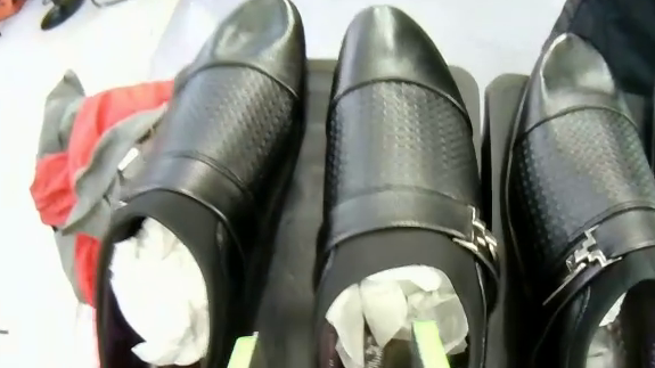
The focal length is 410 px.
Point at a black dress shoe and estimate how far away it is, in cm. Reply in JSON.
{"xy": [211, 178], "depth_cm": 18.4}
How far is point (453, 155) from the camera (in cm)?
19.0
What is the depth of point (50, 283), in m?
1.374
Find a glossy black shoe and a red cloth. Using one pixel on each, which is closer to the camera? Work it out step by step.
Glossy black shoe: at (401, 178), depth ~ 17.6 cm
Red cloth: at (107, 107), depth ~ 54.9 cm
Depths: 17.6 < 54.9
Closer to the camera: glossy black shoe
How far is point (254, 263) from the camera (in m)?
0.218
